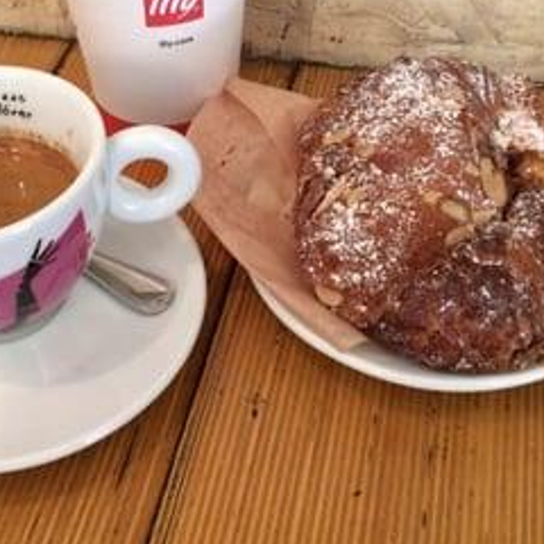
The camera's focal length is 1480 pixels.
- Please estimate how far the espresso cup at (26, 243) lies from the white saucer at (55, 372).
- 50 mm
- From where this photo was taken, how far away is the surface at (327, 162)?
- 460 mm
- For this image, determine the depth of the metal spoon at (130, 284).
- 455 mm
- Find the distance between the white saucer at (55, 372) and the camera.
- 433 mm
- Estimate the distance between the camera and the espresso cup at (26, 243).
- 404 mm
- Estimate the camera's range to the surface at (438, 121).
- 455 mm
